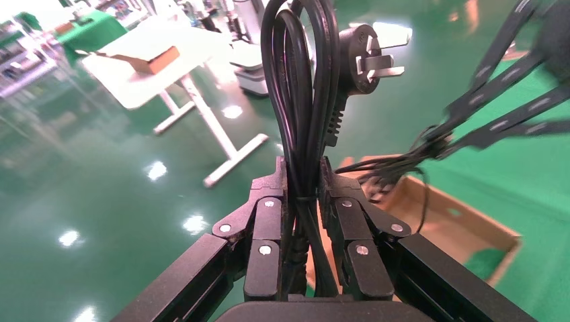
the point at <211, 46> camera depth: 1326 millimeters
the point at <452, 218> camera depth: 452 millimeters
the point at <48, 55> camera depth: 4214 millimeters
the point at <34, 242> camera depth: 2057 millimeters
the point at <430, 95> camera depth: 1630 millimeters
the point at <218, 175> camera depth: 1847 millimeters
